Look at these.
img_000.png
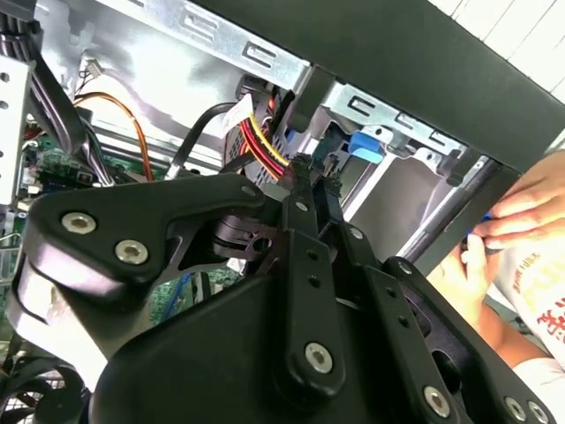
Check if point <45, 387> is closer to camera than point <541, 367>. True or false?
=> True
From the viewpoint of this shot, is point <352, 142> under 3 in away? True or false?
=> False
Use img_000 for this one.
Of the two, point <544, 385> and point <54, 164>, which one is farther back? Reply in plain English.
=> It's point <544, 385>.
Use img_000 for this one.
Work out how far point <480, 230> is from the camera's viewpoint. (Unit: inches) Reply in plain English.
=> Roughly 16.2 in.
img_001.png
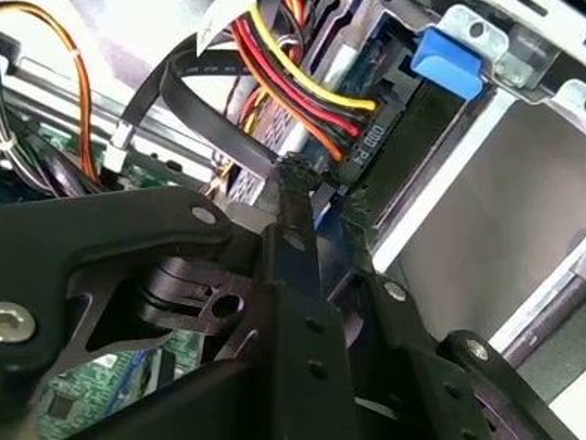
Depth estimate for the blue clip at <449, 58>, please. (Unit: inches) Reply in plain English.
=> It's 5.5 in away.
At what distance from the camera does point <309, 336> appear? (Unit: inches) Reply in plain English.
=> Roughly 3.5 in from the viewpoint.
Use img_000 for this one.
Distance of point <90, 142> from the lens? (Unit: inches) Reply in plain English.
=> Around 8.4 in.
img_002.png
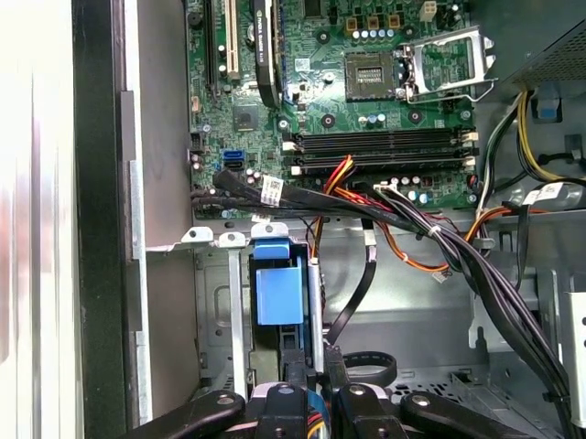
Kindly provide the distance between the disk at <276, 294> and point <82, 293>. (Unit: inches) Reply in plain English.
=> Close to 3.3 in.
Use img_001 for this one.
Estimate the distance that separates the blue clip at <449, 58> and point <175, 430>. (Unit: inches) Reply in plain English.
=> The distance is about 4.2 in.
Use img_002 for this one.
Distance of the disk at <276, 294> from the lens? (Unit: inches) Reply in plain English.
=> Roughly 6.7 in.
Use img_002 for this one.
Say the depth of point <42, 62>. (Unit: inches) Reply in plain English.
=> Maybe 13.3 in.
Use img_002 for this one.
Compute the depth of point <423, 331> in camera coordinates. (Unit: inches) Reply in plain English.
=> Estimated at 12.7 in.
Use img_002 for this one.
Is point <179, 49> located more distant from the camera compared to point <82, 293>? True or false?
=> True
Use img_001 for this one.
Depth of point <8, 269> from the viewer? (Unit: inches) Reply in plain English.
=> It's roughly 2.9 in from the lens.
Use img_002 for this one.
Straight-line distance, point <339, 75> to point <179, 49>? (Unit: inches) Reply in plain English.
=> Approximately 5.4 in.
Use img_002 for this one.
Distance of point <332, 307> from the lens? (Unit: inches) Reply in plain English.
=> Approximately 12.7 in.
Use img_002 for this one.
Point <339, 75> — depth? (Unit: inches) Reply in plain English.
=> About 12.4 in.
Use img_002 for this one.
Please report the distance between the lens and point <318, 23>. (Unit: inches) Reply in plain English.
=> The camera is 12.4 in from point <318, 23>.
